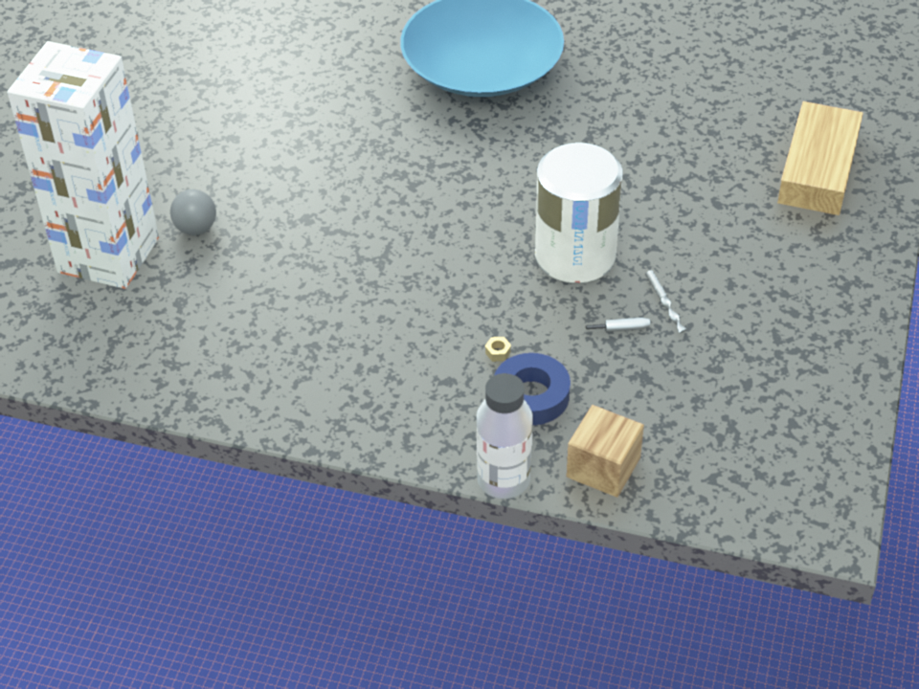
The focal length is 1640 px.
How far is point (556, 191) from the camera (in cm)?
141.2
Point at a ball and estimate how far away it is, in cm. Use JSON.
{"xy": [192, 211], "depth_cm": 150.6}
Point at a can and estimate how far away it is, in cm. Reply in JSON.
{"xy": [577, 212], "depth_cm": 141.8}
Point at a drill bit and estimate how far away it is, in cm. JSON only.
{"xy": [664, 300], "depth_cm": 146.5}
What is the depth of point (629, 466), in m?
1.32
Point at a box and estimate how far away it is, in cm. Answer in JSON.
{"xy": [85, 163], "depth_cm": 138.2}
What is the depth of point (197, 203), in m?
1.51
